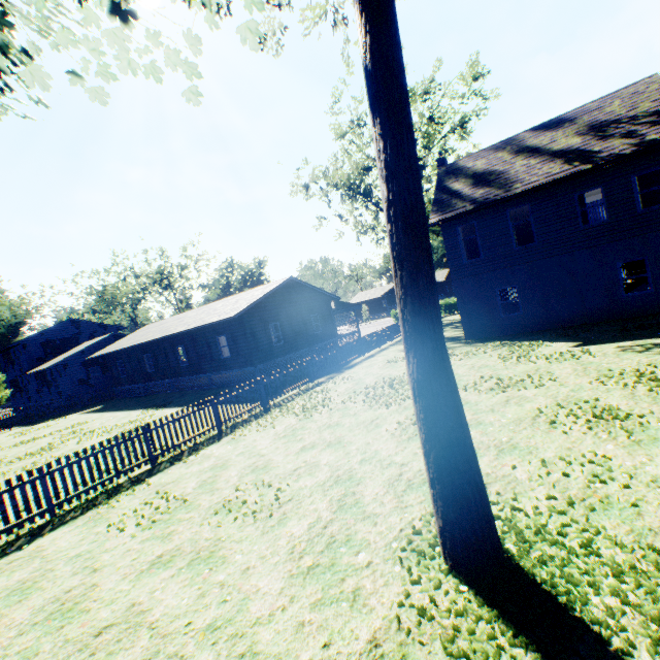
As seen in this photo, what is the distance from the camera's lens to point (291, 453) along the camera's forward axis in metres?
8.53

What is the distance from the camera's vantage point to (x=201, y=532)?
589 centimetres

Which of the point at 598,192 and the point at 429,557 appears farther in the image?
the point at 598,192

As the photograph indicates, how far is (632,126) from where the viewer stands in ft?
49.1

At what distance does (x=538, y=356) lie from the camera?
12.1 m

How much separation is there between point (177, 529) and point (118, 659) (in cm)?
246

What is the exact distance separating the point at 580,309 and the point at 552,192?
578cm

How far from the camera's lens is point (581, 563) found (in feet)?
11.8

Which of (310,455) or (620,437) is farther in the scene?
(310,455)

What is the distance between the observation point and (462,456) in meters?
3.66

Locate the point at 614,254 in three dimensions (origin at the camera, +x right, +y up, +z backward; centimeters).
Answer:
(1283, 342, -1491)

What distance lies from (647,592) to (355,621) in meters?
2.84

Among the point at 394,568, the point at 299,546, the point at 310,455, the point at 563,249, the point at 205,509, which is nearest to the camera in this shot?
the point at 394,568

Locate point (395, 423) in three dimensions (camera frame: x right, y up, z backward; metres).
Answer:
(1.77, -2.52, -8.90)

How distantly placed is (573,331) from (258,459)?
1436 cm

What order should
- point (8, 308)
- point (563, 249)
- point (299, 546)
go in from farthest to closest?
point (8, 308) > point (563, 249) > point (299, 546)

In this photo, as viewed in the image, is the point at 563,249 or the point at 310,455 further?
the point at 563,249

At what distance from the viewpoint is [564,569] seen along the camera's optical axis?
3.51 meters

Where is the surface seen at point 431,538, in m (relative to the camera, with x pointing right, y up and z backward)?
(1.36, -2.79, -4.41)

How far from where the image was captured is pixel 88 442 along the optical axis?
50.8 feet

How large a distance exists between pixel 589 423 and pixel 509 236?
13032 mm

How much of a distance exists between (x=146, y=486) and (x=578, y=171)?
20.5 metres

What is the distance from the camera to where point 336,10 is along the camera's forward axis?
7.20 m
